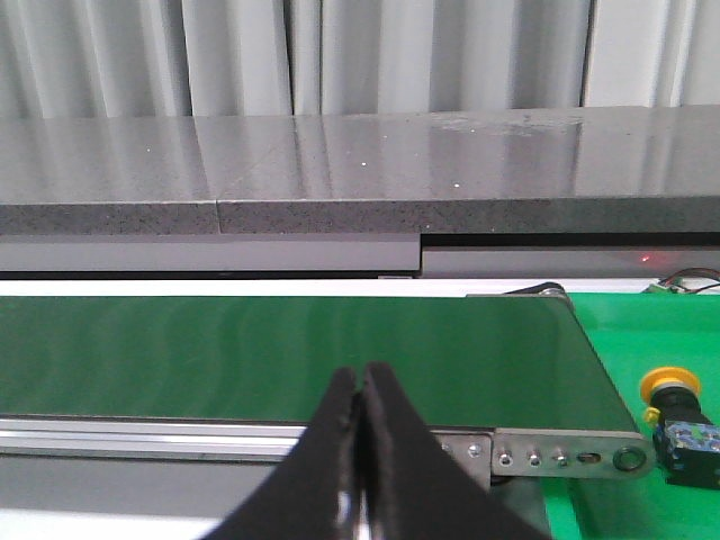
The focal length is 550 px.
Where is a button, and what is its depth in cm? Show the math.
Pixel: (678, 419)
Edge pixels: (667, 367), (700, 488)
Size in pixels = √((700 − 667)² + (488 − 367)²) = 125 px
Real size ≈ 8.3 cm
Depth = focal length × real size ÷ size in pixels = 550 × 8.3 ÷ 125 = 36.5 cm
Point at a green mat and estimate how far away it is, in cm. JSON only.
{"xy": [665, 327], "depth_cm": 49.3}
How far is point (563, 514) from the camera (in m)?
0.29
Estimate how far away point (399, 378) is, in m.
0.34
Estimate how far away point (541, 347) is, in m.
0.36
